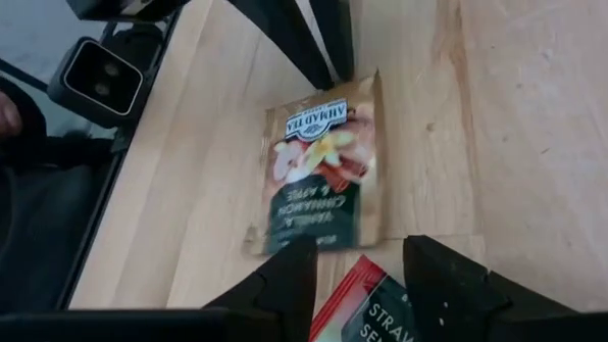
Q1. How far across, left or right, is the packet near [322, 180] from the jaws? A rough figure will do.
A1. Left 13 millimetres

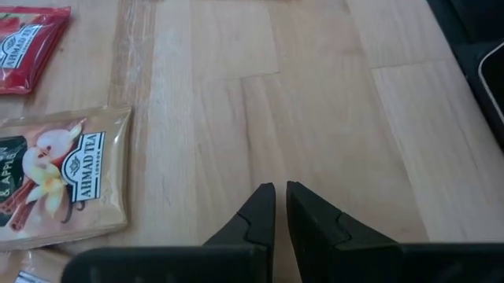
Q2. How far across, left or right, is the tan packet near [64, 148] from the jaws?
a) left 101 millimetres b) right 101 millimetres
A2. a) left 101 millimetres

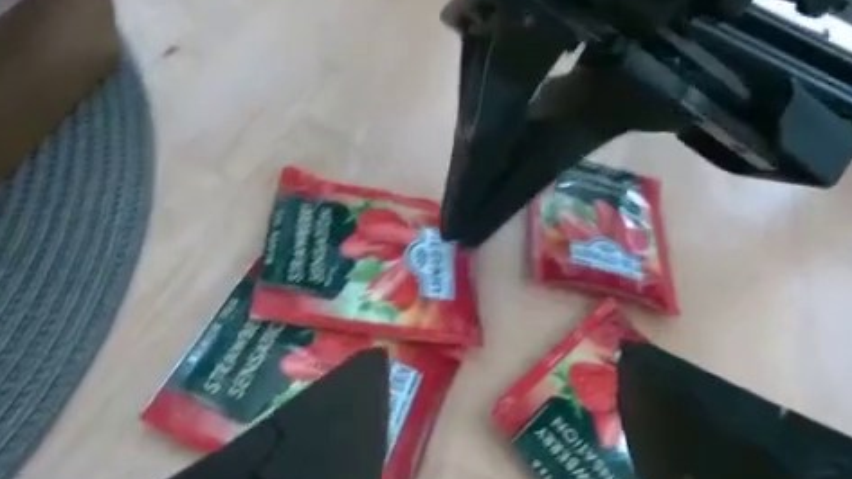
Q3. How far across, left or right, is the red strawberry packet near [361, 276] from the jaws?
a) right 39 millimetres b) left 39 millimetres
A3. b) left 39 millimetres

